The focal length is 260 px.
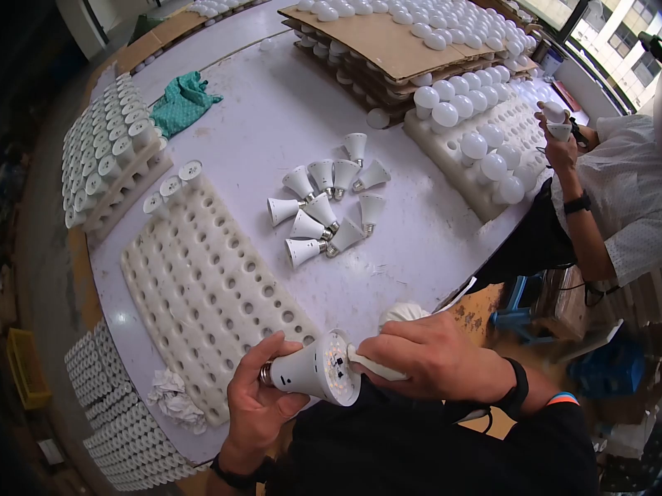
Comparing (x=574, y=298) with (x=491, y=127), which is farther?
(x=574, y=298)

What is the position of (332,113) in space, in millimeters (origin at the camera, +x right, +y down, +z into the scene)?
(-1, -403, 687)

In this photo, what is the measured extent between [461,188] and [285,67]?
744 mm

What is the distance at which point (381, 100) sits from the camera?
1.970 feet

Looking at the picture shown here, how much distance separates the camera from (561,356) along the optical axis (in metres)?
1.044

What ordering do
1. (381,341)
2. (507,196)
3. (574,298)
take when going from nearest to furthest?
(381,341) → (507,196) → (574,298)

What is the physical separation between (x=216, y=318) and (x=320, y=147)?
0.506 metres

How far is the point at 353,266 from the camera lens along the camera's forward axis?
0.577 meters

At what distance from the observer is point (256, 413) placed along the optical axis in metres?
0.189

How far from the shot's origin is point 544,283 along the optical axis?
947mm

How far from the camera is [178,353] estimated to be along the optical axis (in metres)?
0.495

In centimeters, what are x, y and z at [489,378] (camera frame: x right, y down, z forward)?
(13.6, 11.5, 17.0)

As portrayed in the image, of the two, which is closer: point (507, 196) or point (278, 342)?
point (278, 342)

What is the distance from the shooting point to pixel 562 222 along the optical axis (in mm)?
444

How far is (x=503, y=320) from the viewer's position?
1092 mm

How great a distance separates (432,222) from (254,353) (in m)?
0.539

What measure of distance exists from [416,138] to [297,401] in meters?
0.681

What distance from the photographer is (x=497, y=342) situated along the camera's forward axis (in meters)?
1.214

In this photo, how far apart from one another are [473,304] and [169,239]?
1.480 m

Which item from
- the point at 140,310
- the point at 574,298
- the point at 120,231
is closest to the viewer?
the point at 140,310

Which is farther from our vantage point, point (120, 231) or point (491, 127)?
point (120, 231)

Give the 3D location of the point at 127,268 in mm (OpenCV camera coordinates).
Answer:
(-577, 58, 547)

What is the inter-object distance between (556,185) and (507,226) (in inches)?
7.87
